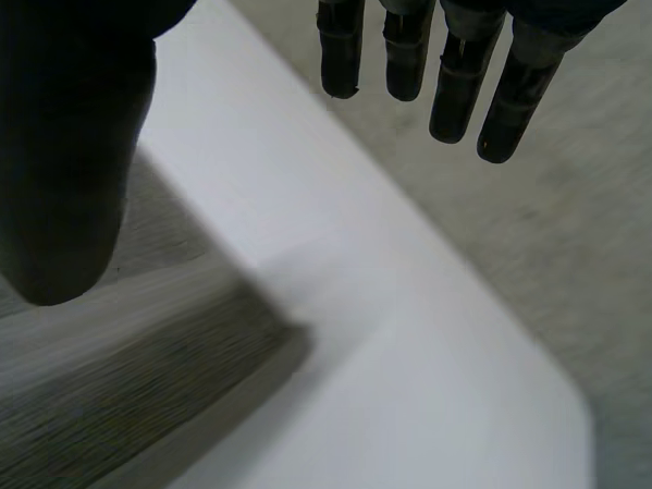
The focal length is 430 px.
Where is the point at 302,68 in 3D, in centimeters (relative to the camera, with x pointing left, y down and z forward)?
(3.6, -26.8, 65.1)

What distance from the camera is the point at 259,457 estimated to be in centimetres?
23.5

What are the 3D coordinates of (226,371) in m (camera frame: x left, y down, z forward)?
(0.061, 0.078, 0.262)

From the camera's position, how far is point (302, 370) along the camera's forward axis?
0.968 ft

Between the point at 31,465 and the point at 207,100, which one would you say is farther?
the point at 207,100

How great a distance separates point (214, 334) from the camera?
10.84 inches

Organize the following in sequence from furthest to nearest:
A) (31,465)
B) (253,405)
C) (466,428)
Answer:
(466,428) → (253,405) → (31,465)

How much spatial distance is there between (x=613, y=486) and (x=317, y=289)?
1.769 feet

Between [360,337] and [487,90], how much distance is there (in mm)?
363

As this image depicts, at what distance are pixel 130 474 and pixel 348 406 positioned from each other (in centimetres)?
14.7

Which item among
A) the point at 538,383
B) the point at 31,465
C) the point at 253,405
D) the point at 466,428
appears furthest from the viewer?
the point at 538,383

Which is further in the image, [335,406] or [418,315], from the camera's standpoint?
[418,315]

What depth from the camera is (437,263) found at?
54.1 cm

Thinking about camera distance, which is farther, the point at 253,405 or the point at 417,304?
the point at 417,304

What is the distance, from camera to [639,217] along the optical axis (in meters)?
0.49

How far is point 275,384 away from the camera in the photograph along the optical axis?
0.904 feet

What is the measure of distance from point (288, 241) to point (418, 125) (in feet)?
0.99

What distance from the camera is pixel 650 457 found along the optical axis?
21.47 inches

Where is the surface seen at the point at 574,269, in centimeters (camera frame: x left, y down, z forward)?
(-31.0, 3.1, 53.5)

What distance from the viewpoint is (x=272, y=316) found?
0.32 meters

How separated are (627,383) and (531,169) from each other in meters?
0.30

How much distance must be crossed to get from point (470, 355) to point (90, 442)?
0.36 metres

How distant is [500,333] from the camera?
52.0cm
